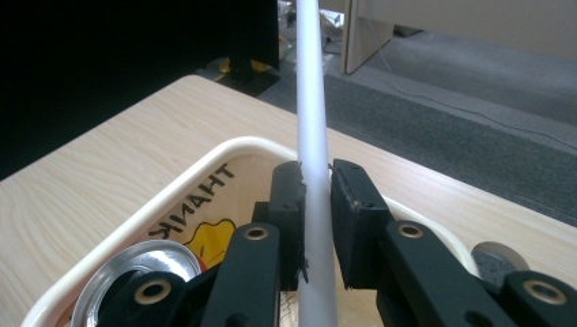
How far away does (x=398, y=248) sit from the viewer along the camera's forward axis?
0.06 m

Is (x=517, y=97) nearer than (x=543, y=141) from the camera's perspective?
No

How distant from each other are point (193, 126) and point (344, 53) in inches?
53.91

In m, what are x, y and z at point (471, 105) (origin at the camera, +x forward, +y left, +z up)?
(1.441, -0.899, 0.283)

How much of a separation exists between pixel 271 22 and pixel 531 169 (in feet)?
4.12

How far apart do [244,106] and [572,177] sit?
1317 mm

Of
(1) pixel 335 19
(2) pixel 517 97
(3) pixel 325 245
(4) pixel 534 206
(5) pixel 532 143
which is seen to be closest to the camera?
(3) pixel 325 245

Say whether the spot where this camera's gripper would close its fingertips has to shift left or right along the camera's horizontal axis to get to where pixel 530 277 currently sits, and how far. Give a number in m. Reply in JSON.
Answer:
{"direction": "right", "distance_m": 0.037}

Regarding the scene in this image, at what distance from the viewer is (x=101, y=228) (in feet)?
1.09

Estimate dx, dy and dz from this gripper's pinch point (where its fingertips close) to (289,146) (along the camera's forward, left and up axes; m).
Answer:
(0.292, 0.007, 0.030)

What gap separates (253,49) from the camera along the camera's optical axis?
1485 millimetres

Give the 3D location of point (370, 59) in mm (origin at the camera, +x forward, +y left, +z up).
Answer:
(1785, -501, 629)

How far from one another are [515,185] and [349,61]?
0.99 meters

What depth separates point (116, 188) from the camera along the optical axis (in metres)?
0.37

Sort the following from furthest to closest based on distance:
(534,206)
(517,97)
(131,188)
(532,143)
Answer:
(517,97) → (532,143) → (534,206) → (131,188)

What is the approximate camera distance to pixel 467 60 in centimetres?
171.8

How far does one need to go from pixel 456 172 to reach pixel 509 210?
95.0 cm

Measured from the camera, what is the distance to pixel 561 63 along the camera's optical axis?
5.396 ft

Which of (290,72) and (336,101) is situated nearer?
(336,101)

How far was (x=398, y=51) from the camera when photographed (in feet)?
6.02

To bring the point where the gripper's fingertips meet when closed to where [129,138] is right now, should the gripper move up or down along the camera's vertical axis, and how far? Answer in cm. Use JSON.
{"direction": "up", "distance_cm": 4.4}

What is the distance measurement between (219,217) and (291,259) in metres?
0.15

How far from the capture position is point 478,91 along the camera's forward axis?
1.51m

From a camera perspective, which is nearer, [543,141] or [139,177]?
[139,177]

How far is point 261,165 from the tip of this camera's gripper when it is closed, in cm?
9.2

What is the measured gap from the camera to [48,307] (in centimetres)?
12.9

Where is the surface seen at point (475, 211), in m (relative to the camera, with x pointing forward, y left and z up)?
(0.316, -0.202, -0.052)
